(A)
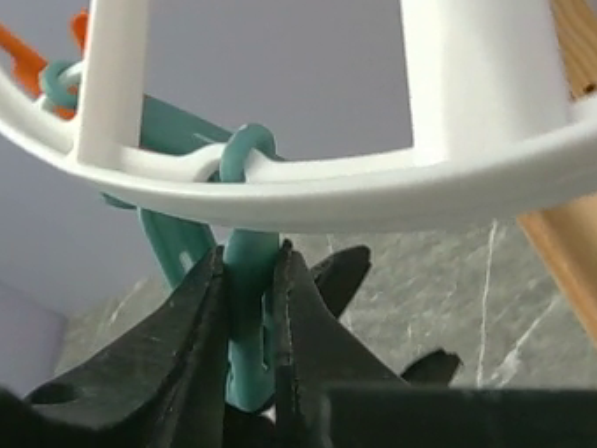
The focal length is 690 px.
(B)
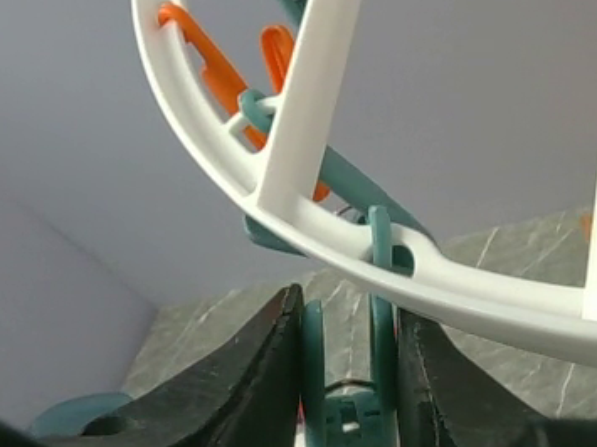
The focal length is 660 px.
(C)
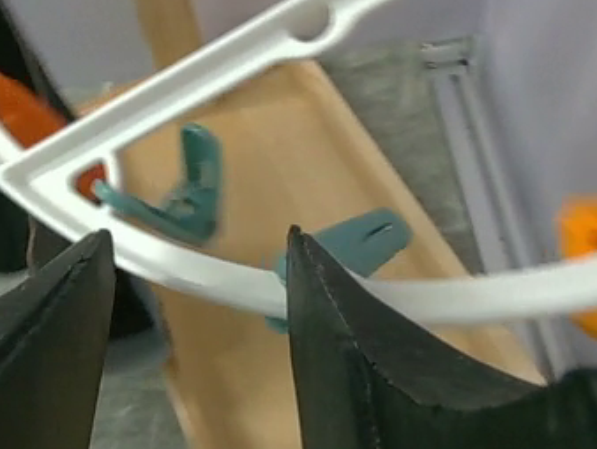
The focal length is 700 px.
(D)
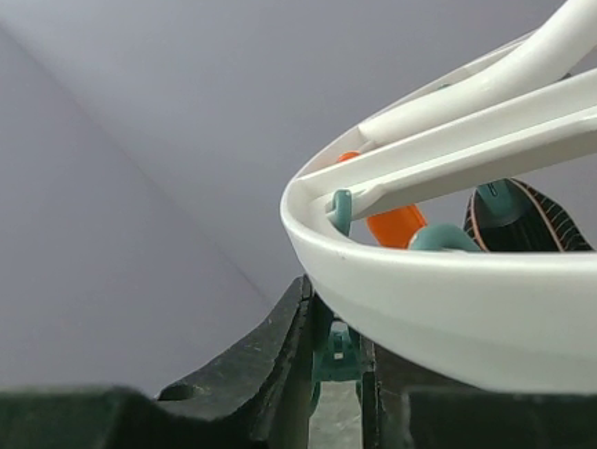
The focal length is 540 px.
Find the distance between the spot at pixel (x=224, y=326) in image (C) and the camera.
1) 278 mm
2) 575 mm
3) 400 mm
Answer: 2
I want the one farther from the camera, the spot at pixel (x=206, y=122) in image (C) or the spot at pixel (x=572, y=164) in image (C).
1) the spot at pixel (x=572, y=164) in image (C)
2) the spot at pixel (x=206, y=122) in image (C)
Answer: 2
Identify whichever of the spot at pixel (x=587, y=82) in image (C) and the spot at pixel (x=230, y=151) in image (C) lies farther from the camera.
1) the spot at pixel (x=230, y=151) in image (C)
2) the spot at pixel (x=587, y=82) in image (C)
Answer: 1
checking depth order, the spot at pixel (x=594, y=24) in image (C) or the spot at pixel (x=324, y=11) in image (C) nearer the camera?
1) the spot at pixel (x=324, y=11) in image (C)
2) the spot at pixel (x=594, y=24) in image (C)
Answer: 1
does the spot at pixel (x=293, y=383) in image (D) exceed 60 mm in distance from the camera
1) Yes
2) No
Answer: 1
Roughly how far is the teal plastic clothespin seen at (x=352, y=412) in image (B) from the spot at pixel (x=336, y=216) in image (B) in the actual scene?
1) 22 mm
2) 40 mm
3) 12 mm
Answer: 2
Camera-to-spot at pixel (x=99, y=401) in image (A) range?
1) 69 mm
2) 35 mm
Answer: 1
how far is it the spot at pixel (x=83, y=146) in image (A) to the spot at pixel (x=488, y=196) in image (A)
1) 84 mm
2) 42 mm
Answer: 1
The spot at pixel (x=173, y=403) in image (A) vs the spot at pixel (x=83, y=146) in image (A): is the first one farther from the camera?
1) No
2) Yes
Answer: 1
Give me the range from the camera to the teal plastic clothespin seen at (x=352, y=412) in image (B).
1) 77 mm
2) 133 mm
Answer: 2
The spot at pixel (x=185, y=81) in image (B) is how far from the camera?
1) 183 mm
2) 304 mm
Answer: 1
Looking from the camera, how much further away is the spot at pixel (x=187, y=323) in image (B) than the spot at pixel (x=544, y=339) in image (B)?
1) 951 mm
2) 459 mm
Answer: 1
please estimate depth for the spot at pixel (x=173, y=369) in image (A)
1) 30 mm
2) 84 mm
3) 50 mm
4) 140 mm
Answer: 2
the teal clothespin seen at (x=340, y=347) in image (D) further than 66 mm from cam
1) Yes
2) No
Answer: 1
